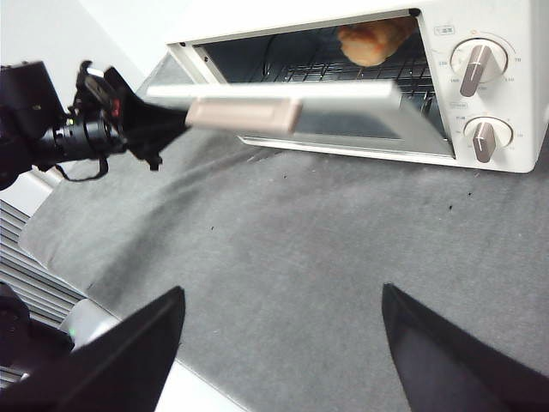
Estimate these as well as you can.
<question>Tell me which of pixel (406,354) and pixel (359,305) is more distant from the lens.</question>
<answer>Pixel (359,305) is the more distant one.</answer>
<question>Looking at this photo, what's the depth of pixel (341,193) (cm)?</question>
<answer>Pixel (341,193) sits about 46.0cm away.</answer>
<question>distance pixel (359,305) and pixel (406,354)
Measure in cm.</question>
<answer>Roughly 28.1cm in a straight line.</answer>
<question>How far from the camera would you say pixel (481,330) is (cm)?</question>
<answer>It's about 31.4cm away.</answer>
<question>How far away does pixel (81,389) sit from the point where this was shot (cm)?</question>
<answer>Close to 7.1cm.</answer>
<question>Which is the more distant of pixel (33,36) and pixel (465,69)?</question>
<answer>Looks like pixel (33,36).</answer>
